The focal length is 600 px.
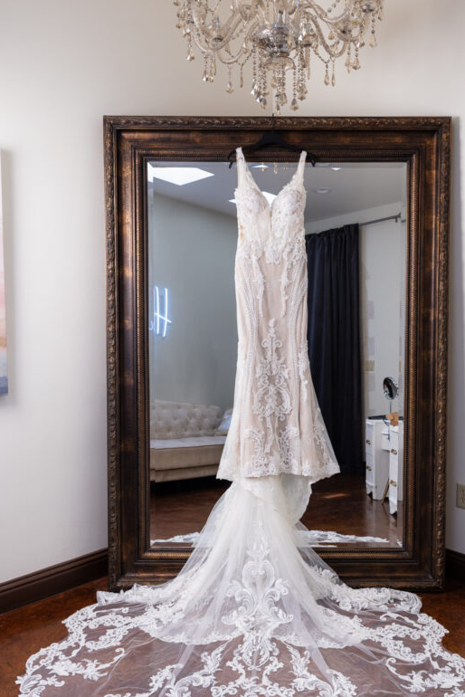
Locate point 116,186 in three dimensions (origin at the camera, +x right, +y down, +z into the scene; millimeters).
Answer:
(-499, -698, 2631)

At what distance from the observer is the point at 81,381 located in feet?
9.07

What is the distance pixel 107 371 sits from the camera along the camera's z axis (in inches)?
106

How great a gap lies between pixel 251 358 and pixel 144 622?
1098 millimetres

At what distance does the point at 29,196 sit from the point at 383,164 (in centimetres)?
153

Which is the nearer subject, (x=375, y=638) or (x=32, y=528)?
(x=375, y=638)

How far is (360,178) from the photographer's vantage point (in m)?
2.62

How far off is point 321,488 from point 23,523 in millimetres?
1275

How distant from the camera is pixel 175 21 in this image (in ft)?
9.90

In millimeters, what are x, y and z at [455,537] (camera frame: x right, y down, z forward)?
(1033, 874, 2696)

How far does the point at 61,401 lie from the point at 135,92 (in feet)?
4.89

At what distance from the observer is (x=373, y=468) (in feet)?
8.62

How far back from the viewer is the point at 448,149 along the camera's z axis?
2.60m

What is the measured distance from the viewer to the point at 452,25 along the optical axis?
8.77ft

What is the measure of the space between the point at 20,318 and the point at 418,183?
1.80 metres

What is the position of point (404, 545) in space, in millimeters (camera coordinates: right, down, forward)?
(770, 880, 2611)

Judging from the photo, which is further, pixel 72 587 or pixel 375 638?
pixel 72 587

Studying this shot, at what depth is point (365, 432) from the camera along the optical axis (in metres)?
2.61

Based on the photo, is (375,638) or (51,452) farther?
(51,452)

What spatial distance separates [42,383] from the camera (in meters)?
2.62

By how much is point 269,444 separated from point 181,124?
1417 millimetres
